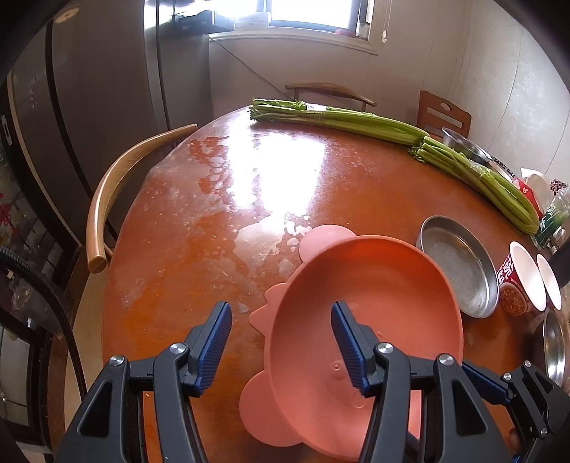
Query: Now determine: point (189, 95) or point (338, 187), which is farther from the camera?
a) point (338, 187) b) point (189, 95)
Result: b
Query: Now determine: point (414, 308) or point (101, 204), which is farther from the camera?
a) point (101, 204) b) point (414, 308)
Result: a
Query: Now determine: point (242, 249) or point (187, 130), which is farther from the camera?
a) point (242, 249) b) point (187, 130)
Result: b
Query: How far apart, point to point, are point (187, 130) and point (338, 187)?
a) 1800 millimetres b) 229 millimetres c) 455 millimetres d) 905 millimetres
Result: c
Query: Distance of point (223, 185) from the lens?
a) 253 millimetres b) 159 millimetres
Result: a
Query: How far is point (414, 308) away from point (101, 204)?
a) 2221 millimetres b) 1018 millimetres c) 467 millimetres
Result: c
